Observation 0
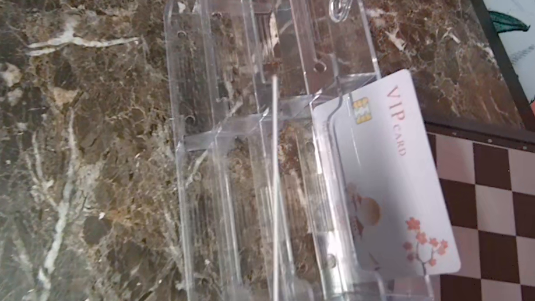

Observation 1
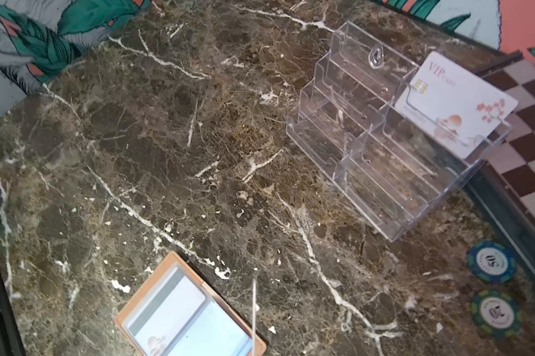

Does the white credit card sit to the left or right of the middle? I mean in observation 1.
left
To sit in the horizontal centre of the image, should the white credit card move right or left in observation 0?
left
